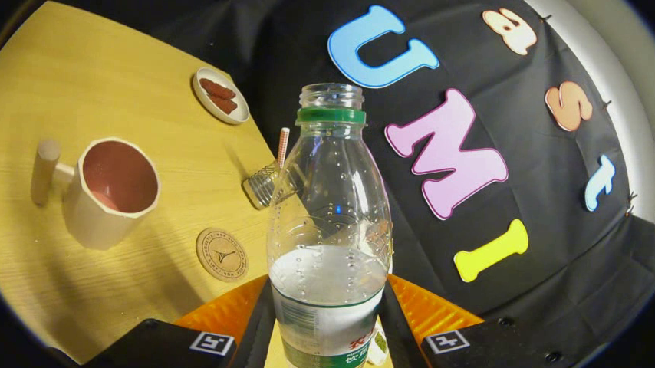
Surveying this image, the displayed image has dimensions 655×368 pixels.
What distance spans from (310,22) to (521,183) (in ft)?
3.045

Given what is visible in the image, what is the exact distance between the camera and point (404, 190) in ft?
2.252

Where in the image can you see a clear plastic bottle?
(329,233)

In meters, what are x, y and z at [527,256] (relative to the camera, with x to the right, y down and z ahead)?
(0.661, 0.286, 0.605)

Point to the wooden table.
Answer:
(62, 64)

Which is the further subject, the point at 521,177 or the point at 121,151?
the point at 521,177

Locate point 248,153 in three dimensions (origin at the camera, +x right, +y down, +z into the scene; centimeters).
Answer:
(-19.1, -8.3, 58.5)

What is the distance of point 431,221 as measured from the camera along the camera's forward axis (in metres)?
0.675

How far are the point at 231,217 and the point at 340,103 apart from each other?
1.102ft

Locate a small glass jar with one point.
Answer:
(263,185)

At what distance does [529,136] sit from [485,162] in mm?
199

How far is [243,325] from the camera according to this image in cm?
8.7

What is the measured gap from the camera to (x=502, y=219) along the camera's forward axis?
0.624m

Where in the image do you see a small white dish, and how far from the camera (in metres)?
(221, 95), 0.663 metres

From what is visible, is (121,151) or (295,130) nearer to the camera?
(121,151)

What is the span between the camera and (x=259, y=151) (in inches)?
25.09

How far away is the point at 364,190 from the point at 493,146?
708mm

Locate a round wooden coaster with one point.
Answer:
[222,254]

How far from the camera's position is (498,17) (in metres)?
0.544

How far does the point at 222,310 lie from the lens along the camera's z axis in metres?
0.097

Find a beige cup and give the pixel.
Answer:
(112, 191)

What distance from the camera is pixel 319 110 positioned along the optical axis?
98 millimetres
